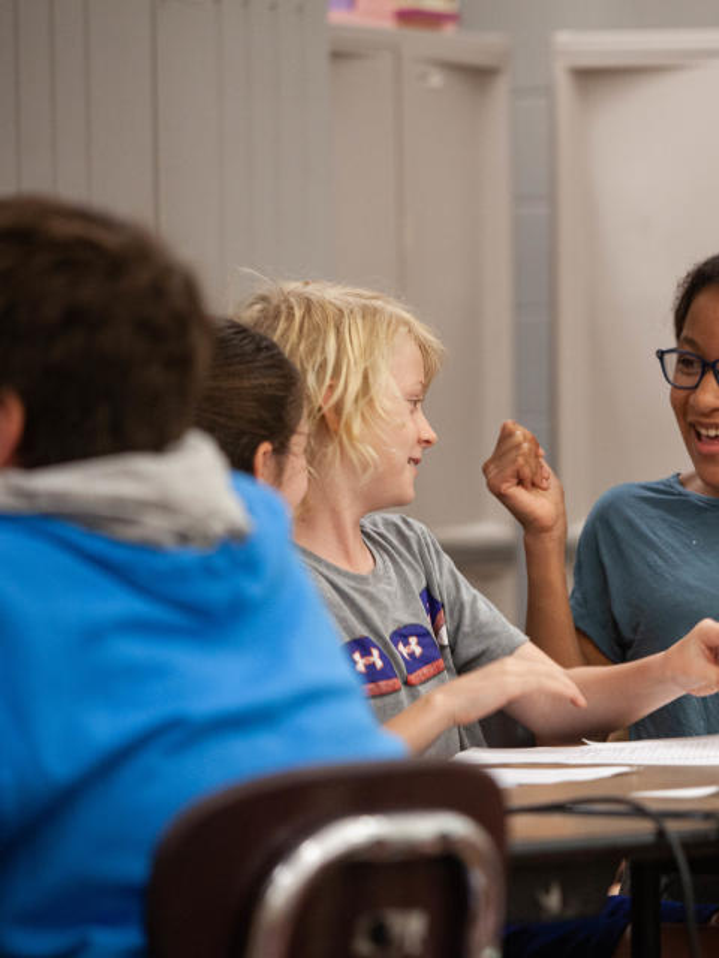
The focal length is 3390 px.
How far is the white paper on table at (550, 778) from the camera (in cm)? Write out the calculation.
Edge pixels: (489, 773), (631, 769)
Physical size ≈ 16.9 cm
Size in pixels = √((631 - 489)² + (773 - 769)²) = 142 px
Distance = focal length × physical size / size in pixels = 3390 × 16.9 / 142 = 403.5 cm
